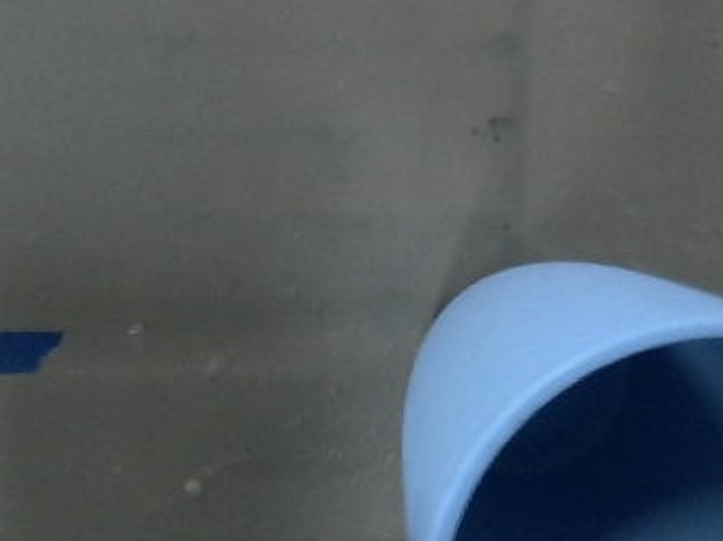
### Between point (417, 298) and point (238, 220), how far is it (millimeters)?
approximately 46 mm

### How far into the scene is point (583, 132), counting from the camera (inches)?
approximately 9.1 in

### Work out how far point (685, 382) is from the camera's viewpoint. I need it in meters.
approximately 0.215 m

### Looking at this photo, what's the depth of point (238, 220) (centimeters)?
approximately 23.0 cm

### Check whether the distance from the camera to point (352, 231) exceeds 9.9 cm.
yes

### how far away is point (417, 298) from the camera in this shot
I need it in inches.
approximately 9.3 in

